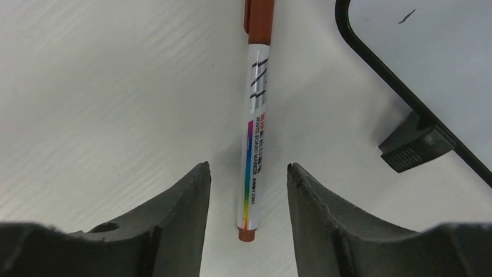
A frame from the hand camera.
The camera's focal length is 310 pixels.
How far does the hand have to reach forward to get level with the whiteboard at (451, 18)?
About 20 mm
how much left or right till im lined up with the whiteboard
74 mm right
